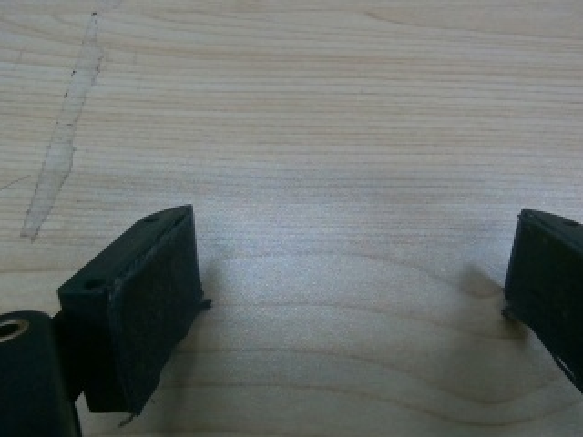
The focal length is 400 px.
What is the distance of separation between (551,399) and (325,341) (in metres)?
0.054

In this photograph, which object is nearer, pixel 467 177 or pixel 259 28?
pixel 467 177

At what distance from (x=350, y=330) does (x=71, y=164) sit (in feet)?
0.323

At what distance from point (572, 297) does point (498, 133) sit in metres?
0.070

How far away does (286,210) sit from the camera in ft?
0.375

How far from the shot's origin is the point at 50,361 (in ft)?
0.178

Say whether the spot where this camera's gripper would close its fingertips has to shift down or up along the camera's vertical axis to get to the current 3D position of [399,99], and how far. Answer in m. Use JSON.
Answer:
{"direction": "up", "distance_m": 0.047}

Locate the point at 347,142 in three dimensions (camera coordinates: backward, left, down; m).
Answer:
(-0.123, -0.018, -0.024)

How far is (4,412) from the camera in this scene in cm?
4.7

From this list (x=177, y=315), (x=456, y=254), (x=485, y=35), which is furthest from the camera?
(x=485, y=35)

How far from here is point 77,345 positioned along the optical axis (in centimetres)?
6.4

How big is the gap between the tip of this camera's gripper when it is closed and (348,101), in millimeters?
50

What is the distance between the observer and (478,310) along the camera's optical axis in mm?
97

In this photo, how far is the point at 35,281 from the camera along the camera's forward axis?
11.0 cm

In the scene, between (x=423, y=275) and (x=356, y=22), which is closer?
(x=423, y=275)

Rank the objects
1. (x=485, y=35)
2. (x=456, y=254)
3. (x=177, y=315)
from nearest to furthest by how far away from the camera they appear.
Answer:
(x=177, y=315)
(x=456, y=254)
(x=485, y=35)

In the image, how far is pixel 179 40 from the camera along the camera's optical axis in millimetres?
149

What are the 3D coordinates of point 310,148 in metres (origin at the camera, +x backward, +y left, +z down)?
(-0.123, -0.006, -0.022)

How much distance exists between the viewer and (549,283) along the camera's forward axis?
71 millimetres

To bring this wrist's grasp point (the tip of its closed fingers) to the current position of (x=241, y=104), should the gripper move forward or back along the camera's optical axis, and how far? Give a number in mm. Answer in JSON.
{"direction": "forward", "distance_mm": 20}

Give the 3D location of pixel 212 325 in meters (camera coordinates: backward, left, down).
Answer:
(-0.101, 0.020, 0.027)

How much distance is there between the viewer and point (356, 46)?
0.142 m

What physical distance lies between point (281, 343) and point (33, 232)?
7.8 cm

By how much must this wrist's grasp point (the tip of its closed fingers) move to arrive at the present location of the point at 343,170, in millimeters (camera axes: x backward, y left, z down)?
(-6, 1, -22)

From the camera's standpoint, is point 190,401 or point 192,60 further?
point 192,60

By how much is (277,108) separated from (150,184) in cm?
4.7
